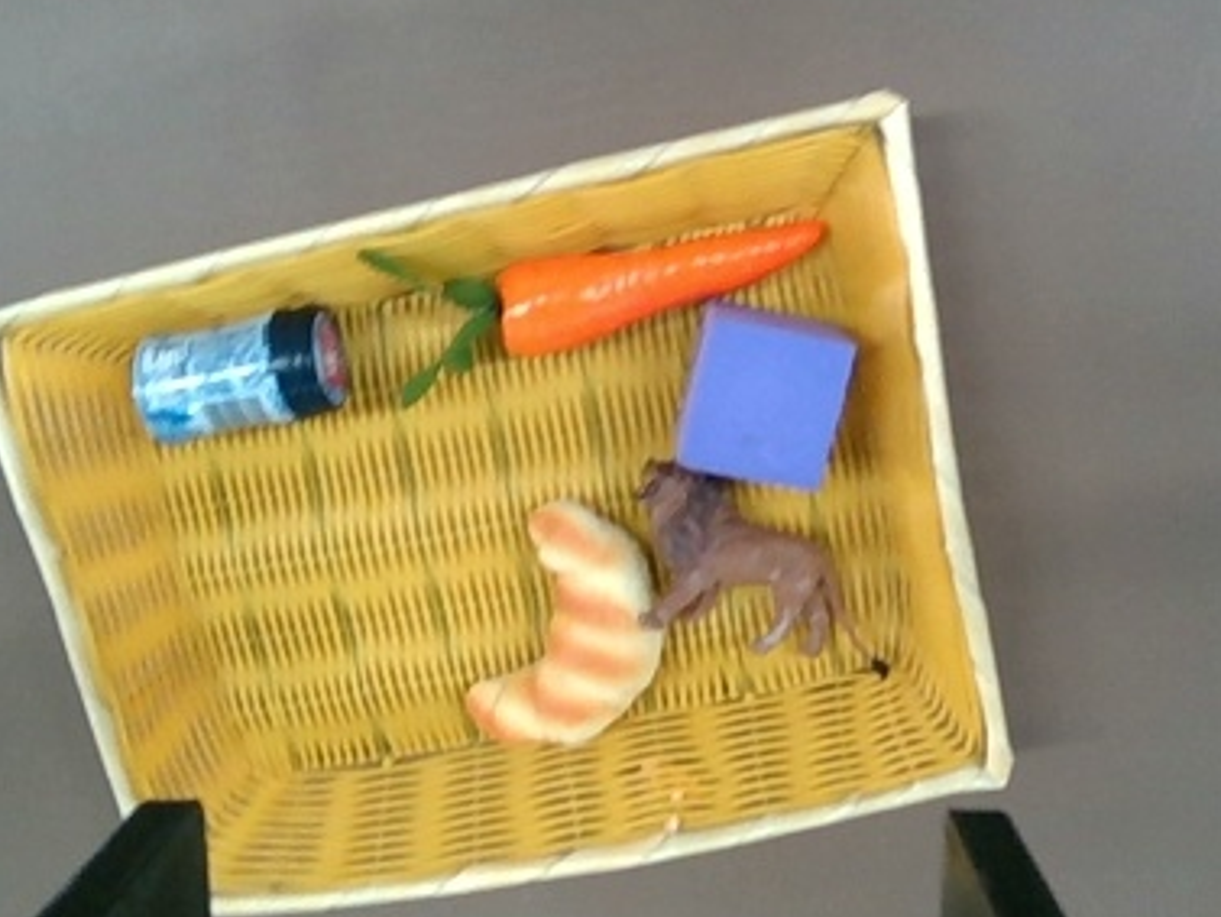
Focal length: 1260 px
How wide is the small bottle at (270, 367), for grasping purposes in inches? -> about 1.7 inches
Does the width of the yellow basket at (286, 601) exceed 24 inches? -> no
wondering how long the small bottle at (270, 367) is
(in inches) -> about 3.4 inches
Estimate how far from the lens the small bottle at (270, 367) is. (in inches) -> about 20.4 inches
